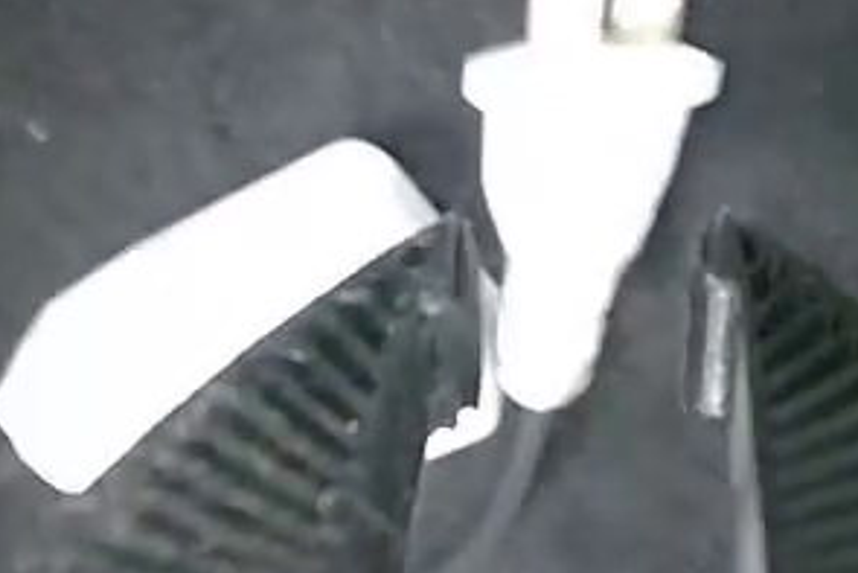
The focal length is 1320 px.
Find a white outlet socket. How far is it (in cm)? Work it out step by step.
Location: (199, 301)
Edges: (10, 439), (383, 152)
Size in the image = √((383 - 10)² + (439 - 152)²) = 471 px
True size ≈ 5.3 cm
Distance = focal length × true size / size in the image = 1320 × 5.3 / 471 = 14.9 cm
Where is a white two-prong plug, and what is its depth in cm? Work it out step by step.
Location: (586, 111)
Edges: (464, 92), (666, 182)
Size in the image = √((666 - 464)² + (182 - 92)²) = 221 px
True size ≈ 2.3 cm
Distance = focal length × true size / size in the image = 1320 × 2.3 / 221 = 13.7 cm
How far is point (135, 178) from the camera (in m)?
0.145
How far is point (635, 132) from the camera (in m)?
0.131
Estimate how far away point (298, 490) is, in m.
0.095
